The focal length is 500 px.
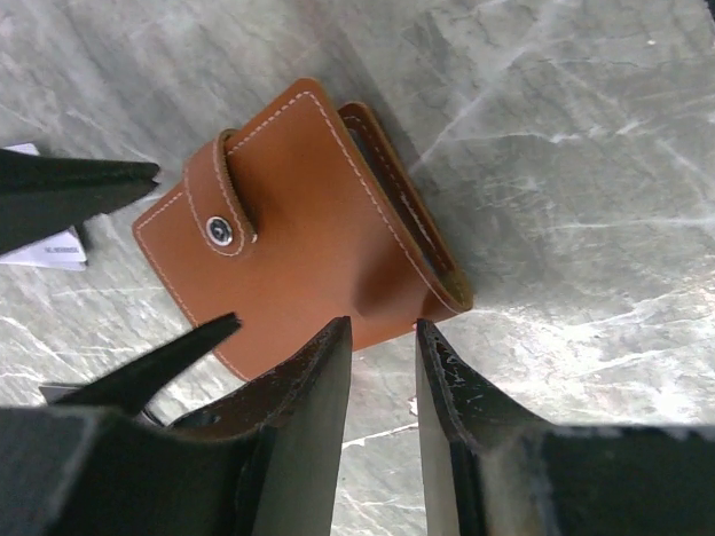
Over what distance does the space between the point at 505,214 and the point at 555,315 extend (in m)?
0.035

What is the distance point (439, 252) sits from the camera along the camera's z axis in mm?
148

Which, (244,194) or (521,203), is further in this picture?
(244,194)

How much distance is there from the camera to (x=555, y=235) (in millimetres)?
134

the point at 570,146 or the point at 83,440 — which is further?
the point at 570,146

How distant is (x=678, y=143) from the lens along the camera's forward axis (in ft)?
0.361

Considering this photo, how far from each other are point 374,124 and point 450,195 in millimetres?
30

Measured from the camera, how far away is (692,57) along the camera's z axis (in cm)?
10.2

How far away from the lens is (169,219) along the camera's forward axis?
0.587 ft

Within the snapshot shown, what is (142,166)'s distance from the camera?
0.429 ft

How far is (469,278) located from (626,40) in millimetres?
76

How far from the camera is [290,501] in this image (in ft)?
0.241

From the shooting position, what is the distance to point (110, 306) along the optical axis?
254 mm

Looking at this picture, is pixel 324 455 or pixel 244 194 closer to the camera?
pixel 324 455

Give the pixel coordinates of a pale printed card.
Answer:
(47, 249)

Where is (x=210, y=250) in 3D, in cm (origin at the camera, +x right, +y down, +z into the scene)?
(-5.0, -0.6, 17.5)

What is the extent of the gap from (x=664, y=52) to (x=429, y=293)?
0.083 metres

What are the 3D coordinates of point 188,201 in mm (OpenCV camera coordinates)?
(-56, -22, 171)
